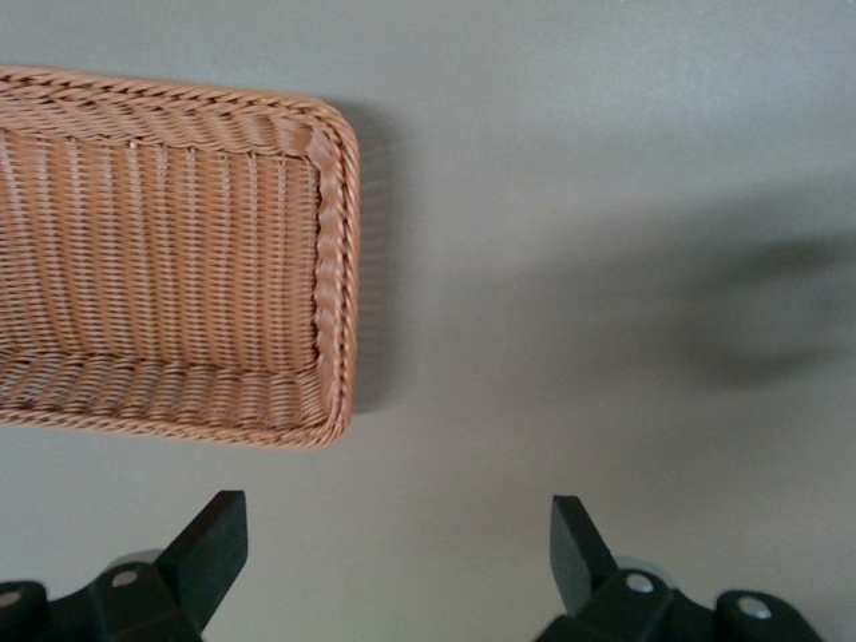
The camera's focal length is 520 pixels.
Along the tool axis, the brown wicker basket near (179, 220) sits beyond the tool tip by 23.8 cm.
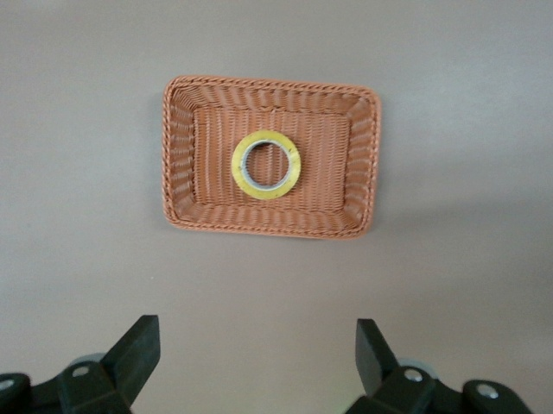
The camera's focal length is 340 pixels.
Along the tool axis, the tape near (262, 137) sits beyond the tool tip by 39.3 cm.
